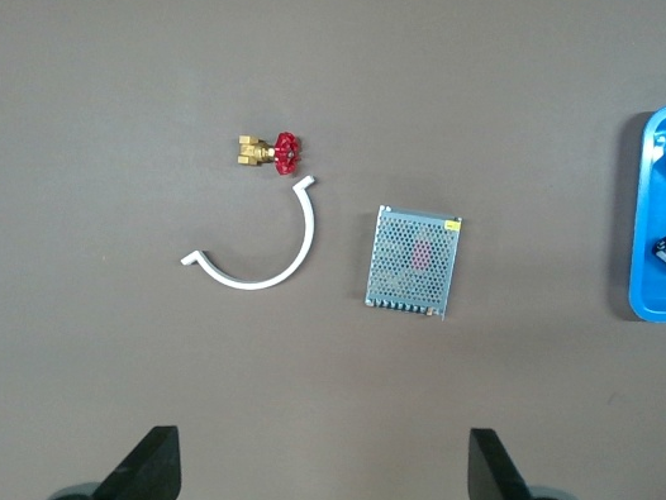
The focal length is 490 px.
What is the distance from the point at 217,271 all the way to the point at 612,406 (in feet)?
1.824

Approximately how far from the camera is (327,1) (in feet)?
2.011

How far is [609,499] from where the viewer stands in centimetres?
64.5

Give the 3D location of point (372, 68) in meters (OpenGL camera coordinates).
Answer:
(0.050, 0.225, -0.616)

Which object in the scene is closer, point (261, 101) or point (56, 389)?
point (261, 101)

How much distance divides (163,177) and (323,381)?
0.341m

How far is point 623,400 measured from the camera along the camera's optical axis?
63.2 centimetres

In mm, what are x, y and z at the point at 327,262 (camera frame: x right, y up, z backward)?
(-7, -17, -644)

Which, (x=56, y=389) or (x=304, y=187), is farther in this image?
(x=56, y=389)

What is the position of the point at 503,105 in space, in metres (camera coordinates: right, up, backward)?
(0.213, 0.180, -0.609)

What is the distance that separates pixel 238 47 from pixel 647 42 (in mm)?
504

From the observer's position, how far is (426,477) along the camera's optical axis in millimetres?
661

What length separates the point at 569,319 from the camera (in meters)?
0.627

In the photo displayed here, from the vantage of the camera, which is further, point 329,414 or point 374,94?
point 329,414

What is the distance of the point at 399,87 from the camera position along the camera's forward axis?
0.616 meters

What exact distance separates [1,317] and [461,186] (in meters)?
0.642

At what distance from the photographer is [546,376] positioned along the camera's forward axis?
0.636 metres

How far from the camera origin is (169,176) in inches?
25.52

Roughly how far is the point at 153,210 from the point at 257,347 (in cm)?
22.6

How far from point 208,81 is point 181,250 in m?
0.218

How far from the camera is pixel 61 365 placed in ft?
2.242
